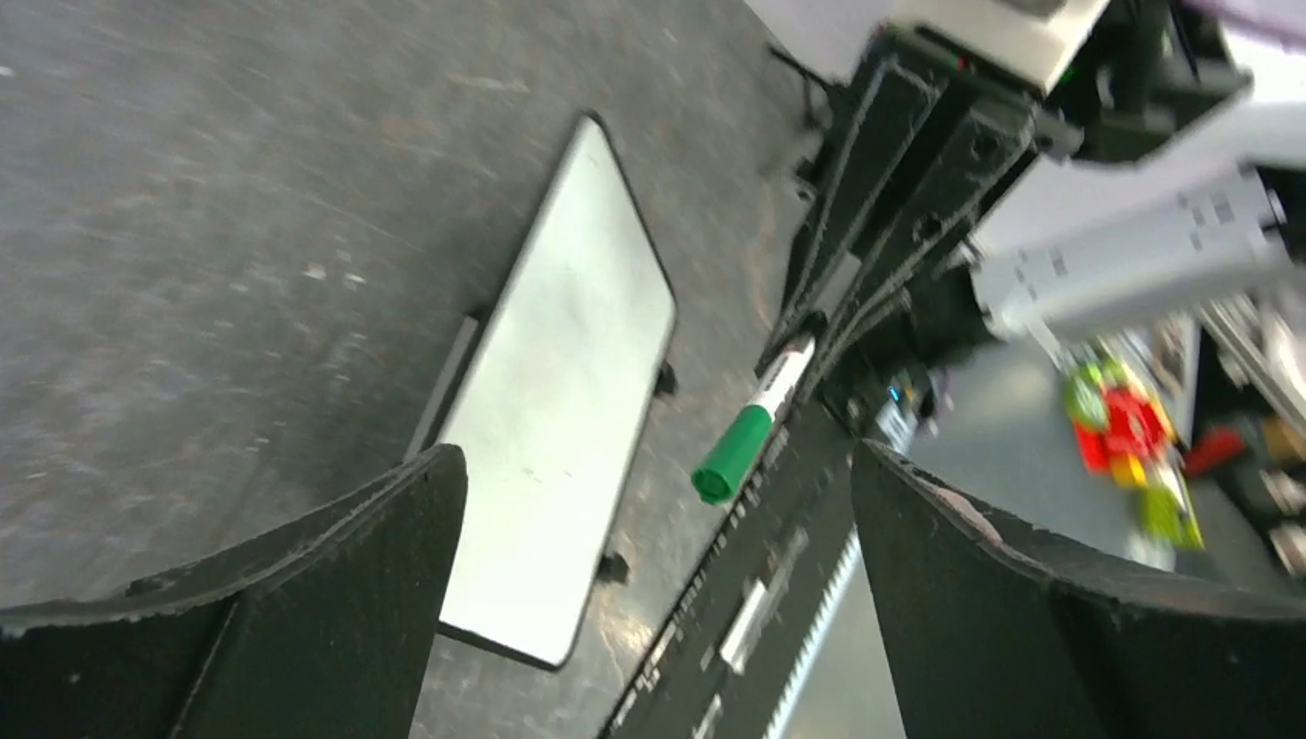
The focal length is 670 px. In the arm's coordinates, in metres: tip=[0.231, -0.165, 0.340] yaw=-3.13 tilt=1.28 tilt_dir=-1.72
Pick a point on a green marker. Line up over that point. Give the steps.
Green marker: pixel (727, 462)
Where the gripper would land: (418, 566)
Offset right in the picture ≈ 0.029 m
Offset up in the picture ≈ 0.004 m
Picture right, in the arm's axes = (cos(yaw), sin(yaw)) = (cos(-3.13), sin(-3.13)) = (-1.000, -0.012)
Picture up, in the arm's axes = (-sin(yaw), cos(yaw)) = (0.012, -1.000)
Move = offset right × picture right + offset up × picture up = 0.029 × (-1.000, -0.012) + 0.004 × (0.012, -1.000) = (-0.029, -0.004) m
Goal = tip + move = (0.231, -0.165) + (-0.029, -0.004) = (0.202, -0.169) m
Distance to move = √((-0.029)² + (-0.004)²) = 0.029 m
Lined up to begin with (within 0.02 m)? 0.029 ≥ 0.02, so no
